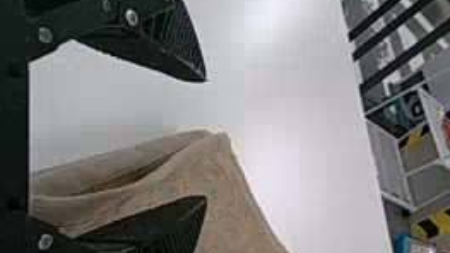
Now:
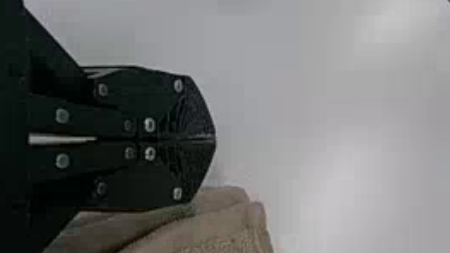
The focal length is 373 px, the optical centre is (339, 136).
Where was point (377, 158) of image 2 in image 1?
[274, 55]
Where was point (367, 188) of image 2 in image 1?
[272, 74]
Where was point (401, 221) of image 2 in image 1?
[306, 96]
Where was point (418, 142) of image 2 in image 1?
[305, 47]
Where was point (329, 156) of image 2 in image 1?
[236, 51]
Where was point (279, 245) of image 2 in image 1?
[216, 102]
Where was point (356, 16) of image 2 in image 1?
out of view
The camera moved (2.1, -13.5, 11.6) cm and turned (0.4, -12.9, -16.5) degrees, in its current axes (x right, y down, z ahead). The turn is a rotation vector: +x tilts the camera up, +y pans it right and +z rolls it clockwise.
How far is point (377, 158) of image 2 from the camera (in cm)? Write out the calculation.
Same point in image 1: (274, 55)
Lens distortion: small
Corrected for the turn = (274, 55) rotated by (-0.4, 12.9, 16.5) degrees = (383, 55)
Shift in y = 55 - 158 = -103 px
Pixels from centre = 55 - 136 = -81 px
Depth = (focal length * move down - pixels from centre * move ahead) / shift = (373 * (-13.5) - (-81) * 11.6) / (-103) = (-5035.5 - (-939.6)) / (-103) = -4095.9 / (-103) = 39.8 cm
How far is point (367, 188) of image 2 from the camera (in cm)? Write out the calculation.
Same point in image 1: (272, 74)
Lens distortion: small
Corrected for the turn = (272, 74) rotated by (-0.4, 12.9, 16.5) degrees = (375, 73)
Shift in y = 73 - 188 = -115 px
Pixels from centre = 73 - 136 = -63 px
Depth = (focal length * move down - pixels from centre * move ahead) / shift = (373 * (-13.5) - (-63) * 11.6) / (-115) = (-5035.5 - (-730.8)) / (-115) = -4304.7 / (-115) = 37.4 cm
